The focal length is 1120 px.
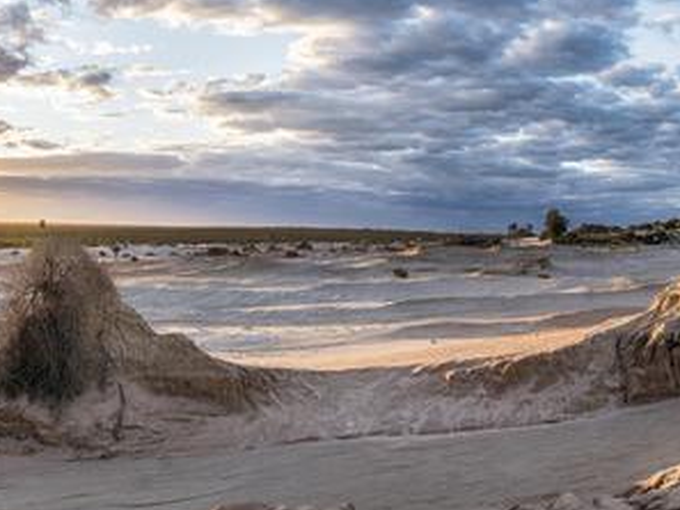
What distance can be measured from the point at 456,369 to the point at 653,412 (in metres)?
3.17

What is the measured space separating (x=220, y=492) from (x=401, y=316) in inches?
685

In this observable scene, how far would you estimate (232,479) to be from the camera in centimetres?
1260

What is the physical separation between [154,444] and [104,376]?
4.05ft

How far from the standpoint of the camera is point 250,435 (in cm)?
1468

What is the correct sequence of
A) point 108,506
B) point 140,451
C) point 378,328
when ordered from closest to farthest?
point 108,506 → point 140,451 → point 378,328

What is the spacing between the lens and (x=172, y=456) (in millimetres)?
13968

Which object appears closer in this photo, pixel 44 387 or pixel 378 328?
pixel 44 387

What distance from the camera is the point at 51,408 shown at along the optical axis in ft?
46.9

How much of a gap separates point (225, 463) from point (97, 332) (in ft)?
8.97

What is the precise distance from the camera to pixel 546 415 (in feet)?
48.5

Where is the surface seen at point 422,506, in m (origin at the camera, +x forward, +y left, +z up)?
(10.72, -0.79, -2.41)

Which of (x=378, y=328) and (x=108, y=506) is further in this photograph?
(x=378, y=328)

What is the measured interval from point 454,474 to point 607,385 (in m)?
4.13

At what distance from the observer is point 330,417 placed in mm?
15306

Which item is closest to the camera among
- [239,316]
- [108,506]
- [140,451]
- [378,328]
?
[108,506]

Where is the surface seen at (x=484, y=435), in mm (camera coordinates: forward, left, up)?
(13736, -1775, -2224)

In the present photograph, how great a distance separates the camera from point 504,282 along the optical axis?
36629 mm

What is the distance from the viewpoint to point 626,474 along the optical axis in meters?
11.0

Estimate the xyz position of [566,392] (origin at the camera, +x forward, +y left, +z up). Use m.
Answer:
(15.13, -3.08, -1.87)

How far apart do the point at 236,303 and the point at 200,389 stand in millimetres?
21305

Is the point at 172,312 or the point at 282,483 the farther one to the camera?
the point at 172,312

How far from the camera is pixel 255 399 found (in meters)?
15.5
